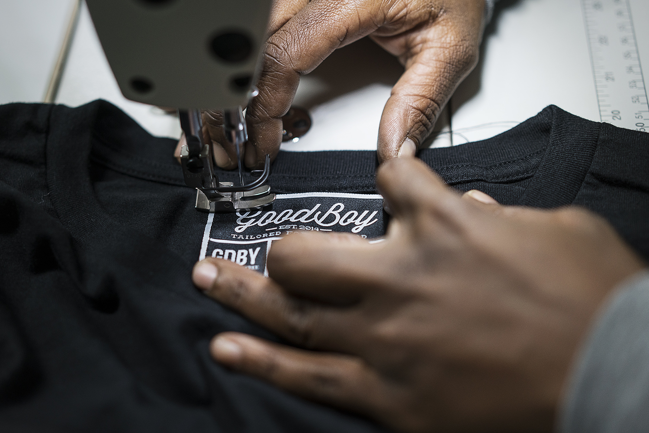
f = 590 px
Along whichever side is longest, how long is the ribbed neckline? Tell me briefly.
19 cm or so.
Along whichever side is longest, how long is the woven neck label? Tell me briefly.
6 cm or so.
